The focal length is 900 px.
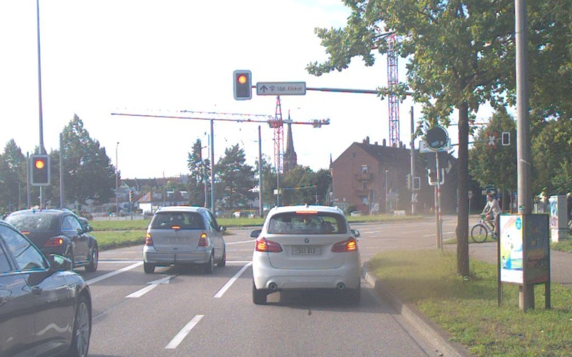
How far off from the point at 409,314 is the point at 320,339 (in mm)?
2449

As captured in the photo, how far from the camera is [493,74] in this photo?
50.5 ft

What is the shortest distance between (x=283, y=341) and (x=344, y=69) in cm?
854

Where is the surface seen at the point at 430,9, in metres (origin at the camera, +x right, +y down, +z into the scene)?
(2.53, -2.83, 15.81)

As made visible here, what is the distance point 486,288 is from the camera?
48.3 feet

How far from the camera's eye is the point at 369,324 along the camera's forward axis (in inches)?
468

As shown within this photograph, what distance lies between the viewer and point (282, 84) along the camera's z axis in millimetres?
31994

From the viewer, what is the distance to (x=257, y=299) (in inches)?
575

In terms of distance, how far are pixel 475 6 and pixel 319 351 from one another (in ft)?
23.6

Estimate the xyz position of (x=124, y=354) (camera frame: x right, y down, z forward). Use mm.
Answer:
(-1706, 1770, 9475)

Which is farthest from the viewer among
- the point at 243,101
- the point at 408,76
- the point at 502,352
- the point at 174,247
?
the point at 243,101

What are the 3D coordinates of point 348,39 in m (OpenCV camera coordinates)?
(1.24, -2.63, 18.04)

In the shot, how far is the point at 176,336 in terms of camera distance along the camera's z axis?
10.8 metres

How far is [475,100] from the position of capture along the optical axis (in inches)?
631

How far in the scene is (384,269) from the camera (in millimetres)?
19456

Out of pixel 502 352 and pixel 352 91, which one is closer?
pixel 502 352

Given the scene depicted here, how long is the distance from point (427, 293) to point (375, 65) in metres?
6.70

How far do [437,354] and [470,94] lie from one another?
7.55 metres

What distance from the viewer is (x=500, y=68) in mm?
15656

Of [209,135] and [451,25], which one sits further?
[209,135]

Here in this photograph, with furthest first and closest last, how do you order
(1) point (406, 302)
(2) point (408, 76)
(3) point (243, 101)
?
1. (3) point (243, 101)
2. (2) point (408, 76)
3. (1) point (406, 302)

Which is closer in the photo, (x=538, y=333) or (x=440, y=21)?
(x=538, y=333)

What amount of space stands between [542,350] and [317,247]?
6.43 meters
